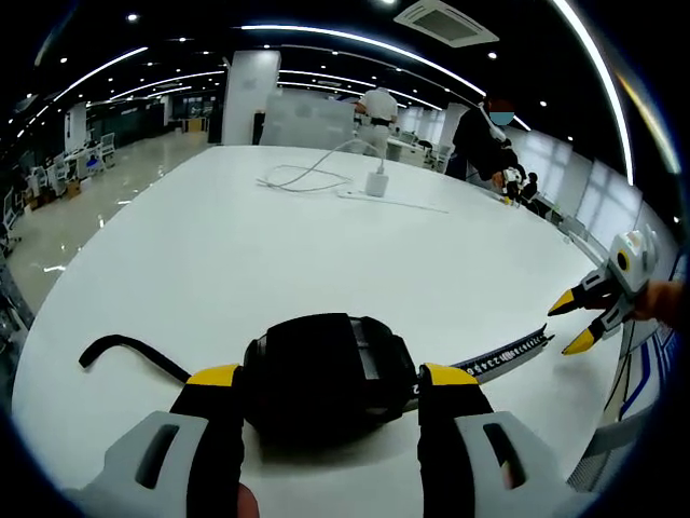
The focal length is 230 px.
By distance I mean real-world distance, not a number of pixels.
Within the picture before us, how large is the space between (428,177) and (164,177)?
3.289 ft

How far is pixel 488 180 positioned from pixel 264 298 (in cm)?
148.1

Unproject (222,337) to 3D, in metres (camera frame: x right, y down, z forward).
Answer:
(-0.095, 0.061, 0.161)

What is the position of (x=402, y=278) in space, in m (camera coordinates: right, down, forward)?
(0.077, 0.021, 0.270)

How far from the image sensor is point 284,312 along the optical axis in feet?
0.645

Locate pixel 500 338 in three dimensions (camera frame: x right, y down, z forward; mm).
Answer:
(190, 90, 209)

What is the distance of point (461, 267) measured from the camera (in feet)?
1.059

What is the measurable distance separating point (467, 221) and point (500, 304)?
325mm

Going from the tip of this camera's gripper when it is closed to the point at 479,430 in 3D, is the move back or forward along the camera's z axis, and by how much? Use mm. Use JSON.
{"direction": "back", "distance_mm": 68}

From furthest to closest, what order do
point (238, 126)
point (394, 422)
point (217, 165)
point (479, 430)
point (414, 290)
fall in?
point (238, 126)
point (217, 165)
point (414, 290)
point (394, 422)
point (479, 430)

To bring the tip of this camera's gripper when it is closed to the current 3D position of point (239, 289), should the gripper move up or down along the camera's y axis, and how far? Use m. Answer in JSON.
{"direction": "up", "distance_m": 0.031}

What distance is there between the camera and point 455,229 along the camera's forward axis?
452 mm

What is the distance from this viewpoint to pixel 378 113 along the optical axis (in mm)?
1912

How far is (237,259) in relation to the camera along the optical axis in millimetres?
243

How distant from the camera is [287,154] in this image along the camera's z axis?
0.761m

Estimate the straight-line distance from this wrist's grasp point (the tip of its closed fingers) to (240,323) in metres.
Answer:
0.107

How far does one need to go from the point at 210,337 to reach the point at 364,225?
0.948 ft

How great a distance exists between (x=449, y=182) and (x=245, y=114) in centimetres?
430.7

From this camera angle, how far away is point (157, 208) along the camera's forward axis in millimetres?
307

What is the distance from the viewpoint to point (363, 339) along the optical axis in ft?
0.274

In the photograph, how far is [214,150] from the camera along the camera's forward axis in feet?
2.436

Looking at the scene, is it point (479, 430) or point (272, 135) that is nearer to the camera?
point (479, 430)

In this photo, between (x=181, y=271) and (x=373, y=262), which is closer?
(x=181, y=271)

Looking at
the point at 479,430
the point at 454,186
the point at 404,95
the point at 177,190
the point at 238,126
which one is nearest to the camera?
the point at 479,430

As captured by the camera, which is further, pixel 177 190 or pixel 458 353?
pixel 177 190

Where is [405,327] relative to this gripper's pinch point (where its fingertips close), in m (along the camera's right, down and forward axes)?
(0.061, 0.005, 0.092)

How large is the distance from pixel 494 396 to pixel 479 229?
1.510 ft
